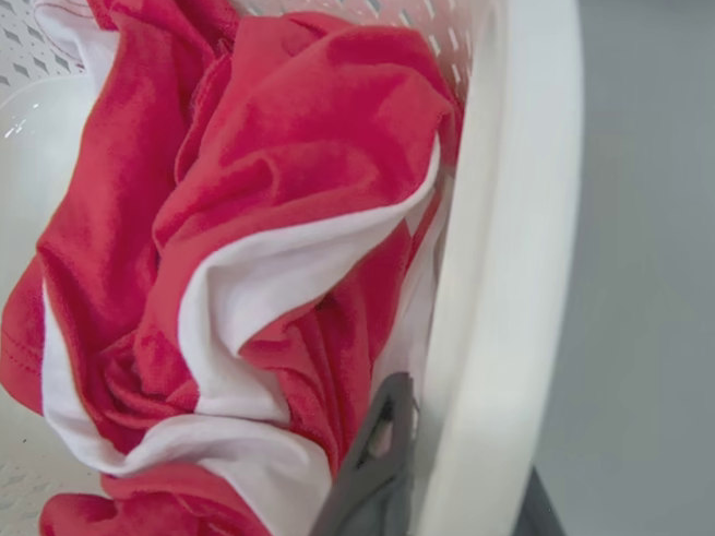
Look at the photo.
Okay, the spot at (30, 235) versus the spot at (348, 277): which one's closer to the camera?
The spot at (348, 277)

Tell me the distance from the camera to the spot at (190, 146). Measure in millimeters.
161 mm

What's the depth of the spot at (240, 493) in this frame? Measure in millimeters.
119 mm

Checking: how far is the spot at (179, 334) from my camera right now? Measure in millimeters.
114 mm

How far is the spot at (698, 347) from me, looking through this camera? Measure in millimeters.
176 mm

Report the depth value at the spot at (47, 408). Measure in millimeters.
146 mm

